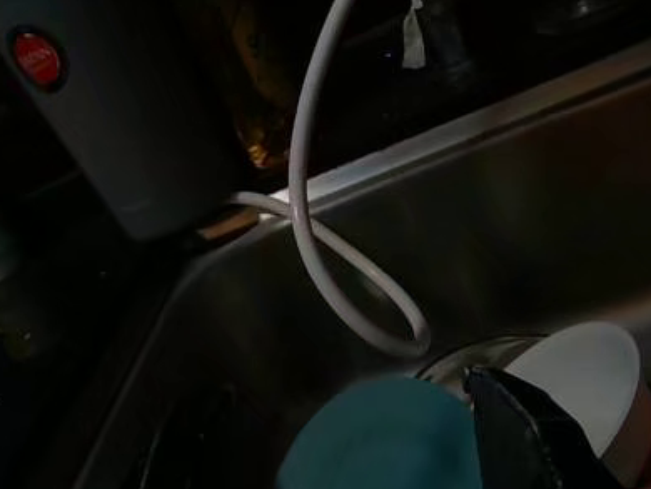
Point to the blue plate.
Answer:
(381, 484)

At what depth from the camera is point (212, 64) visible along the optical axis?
0.521m

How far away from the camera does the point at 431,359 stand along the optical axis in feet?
1.624

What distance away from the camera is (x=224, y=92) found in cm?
53.0

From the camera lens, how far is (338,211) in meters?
0.458

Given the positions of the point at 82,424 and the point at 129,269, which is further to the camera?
the point at 129,269

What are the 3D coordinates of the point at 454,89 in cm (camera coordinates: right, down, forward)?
(9.0, -10.8, 48.8)

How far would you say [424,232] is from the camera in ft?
1.516

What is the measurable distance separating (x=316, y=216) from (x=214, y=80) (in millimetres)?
147

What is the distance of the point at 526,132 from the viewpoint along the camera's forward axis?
422mm

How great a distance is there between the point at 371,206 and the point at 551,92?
130 mm

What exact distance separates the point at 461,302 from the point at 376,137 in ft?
0.428

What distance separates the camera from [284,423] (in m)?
0.509

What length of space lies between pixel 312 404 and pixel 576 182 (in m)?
0.246

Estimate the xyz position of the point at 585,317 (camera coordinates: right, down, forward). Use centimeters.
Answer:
(20.7, 5.9, 54.7)

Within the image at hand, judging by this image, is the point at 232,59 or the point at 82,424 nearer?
the point at 82,424

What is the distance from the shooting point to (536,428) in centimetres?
8.9
